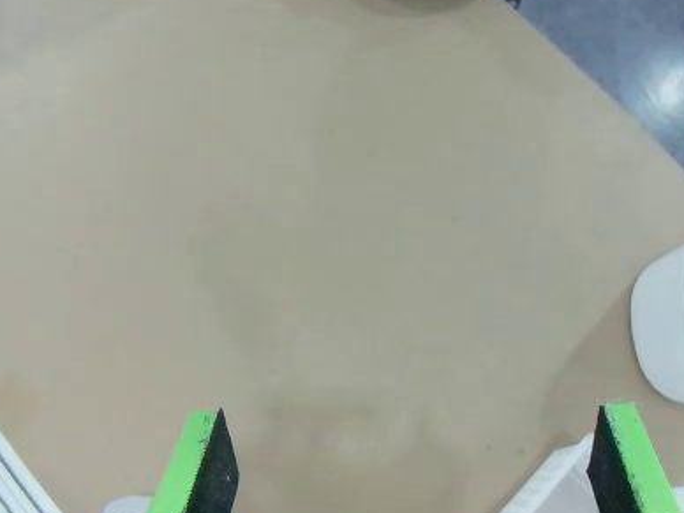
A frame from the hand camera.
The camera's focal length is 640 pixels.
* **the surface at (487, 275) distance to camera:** 19.7 inches
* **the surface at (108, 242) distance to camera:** 19.4 inches
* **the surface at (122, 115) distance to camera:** 20.6 inches
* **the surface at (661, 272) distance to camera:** 17.7 inches
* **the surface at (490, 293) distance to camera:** 19.5 inches
